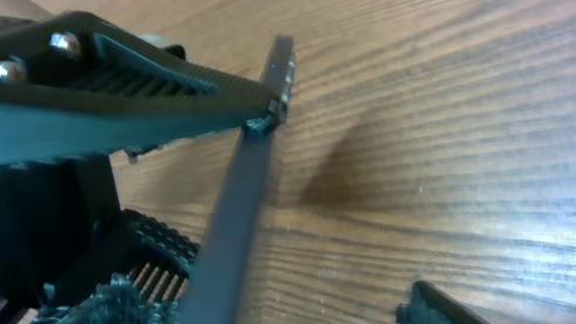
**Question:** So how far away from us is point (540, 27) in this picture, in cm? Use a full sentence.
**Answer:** Point (540, 27) lies at roughly 19.0 centimetres from the camera.

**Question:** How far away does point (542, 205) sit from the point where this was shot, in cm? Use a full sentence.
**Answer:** Seen from the camera, point (542, 205) lies at a depth of 16.5 centimetres.

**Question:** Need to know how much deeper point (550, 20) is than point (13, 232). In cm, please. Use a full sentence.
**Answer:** The range offset of point (550, 20) beyond point (13, 232) is 7.3 centimetres.

